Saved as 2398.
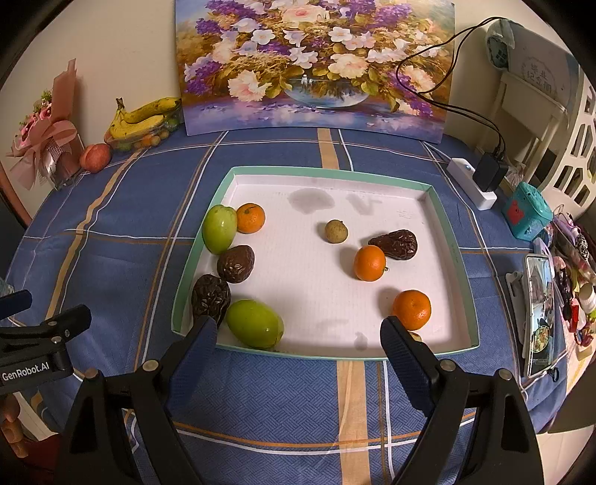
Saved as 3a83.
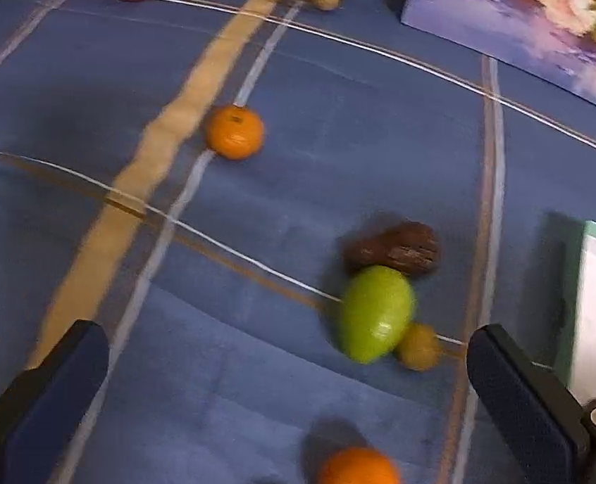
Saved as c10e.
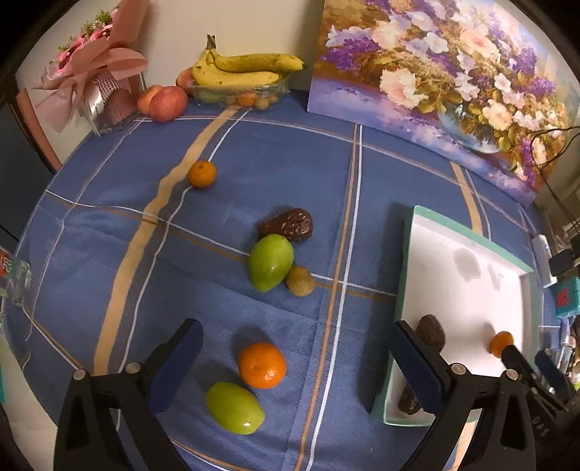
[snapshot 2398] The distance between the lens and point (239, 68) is 32.1 centimetres.
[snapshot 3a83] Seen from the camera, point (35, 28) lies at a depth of 31.2 centimetres.
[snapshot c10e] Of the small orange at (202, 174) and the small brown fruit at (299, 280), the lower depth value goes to the small brown fruit.
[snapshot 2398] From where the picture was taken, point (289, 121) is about 40.5 centimetres away.
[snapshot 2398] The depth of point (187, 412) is 15.0 centimetres.
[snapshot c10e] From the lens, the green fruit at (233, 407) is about 13.0 centimetres away.
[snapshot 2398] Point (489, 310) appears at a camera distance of 20.1 centimetres.
